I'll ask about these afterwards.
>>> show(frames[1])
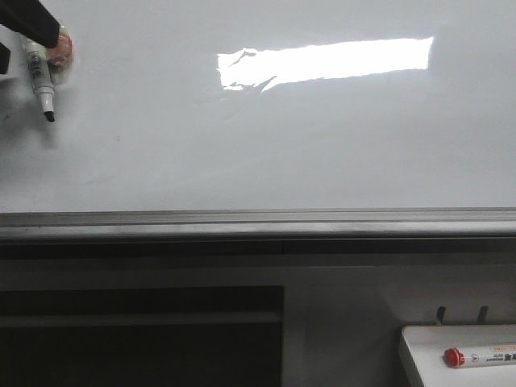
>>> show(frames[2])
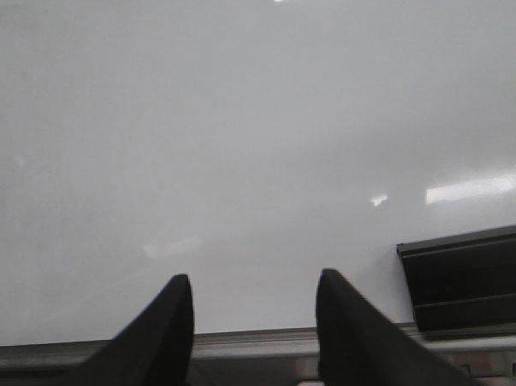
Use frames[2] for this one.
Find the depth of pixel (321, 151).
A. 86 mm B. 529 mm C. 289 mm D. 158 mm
C
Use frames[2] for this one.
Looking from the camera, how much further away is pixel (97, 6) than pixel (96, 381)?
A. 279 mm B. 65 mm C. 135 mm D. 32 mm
A
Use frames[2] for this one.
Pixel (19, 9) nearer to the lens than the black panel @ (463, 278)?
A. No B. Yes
A
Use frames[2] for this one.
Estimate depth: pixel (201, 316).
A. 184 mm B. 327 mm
B
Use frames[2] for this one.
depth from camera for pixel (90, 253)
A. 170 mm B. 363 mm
B
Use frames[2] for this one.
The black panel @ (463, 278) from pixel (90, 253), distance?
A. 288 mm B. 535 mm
A
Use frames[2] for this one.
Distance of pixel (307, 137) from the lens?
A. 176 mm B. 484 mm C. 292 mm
C
